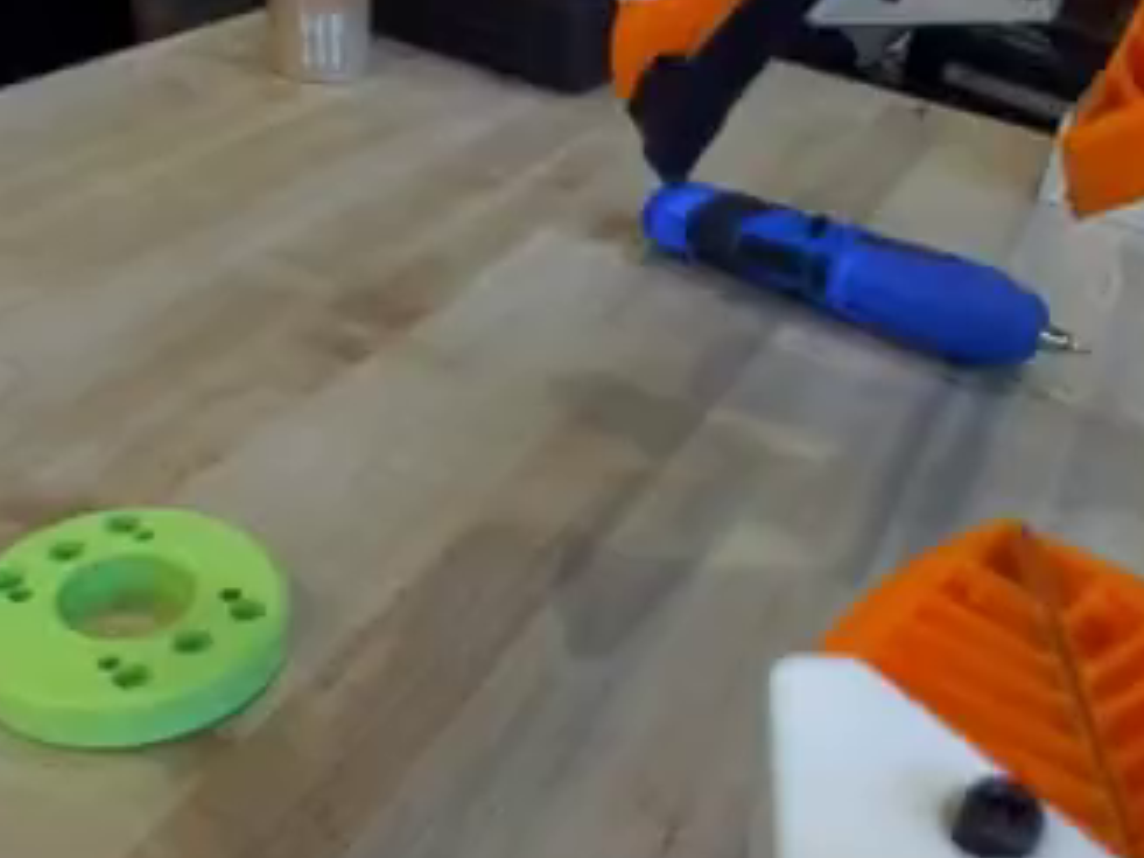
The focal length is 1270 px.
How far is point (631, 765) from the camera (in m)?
0.376
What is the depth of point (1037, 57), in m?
1.715
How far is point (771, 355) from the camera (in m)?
0.590
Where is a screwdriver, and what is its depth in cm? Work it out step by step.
Pixel: (844, 267)
Edge pixels: (841, 320), (870, 233)
Size in pixels = sqrt((870 - 841)^2 + (320 - 233)^2) = 92 px
Physical size ≈ 4.2 cm
Distance from the camera = focal length * physical size / size in pixels = 1270 * 4.2 / 92 = 58.0 cm
